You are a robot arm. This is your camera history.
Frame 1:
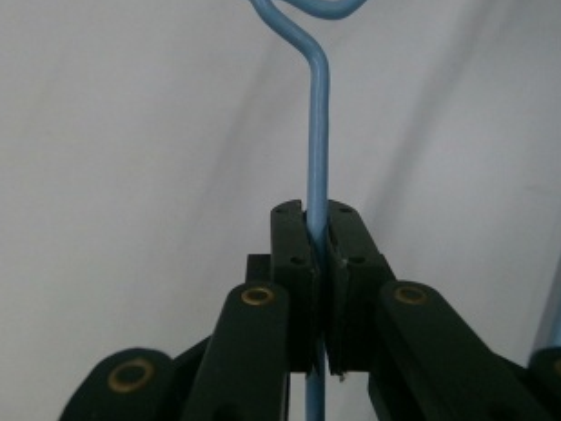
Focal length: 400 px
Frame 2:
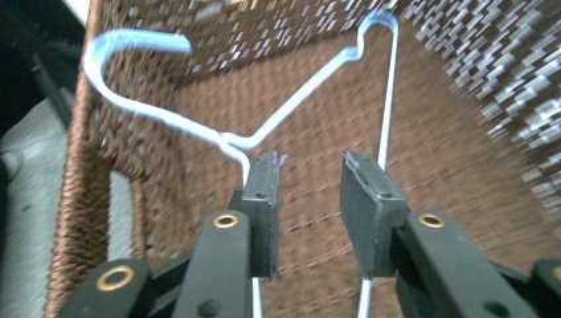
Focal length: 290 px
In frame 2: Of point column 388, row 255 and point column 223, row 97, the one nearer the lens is point column 388, row 255.
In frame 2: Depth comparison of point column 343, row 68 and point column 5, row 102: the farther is point column 5, row 102.
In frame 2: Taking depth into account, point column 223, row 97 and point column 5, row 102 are 1.166 m apart.
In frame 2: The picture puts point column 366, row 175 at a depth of 0.086 m.
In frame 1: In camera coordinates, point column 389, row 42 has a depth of 0.158 m.
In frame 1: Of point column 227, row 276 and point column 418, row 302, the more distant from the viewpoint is point column 227, row 276.
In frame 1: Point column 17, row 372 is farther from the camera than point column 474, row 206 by 0.032 m.
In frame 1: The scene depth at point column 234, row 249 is 0.155 m.
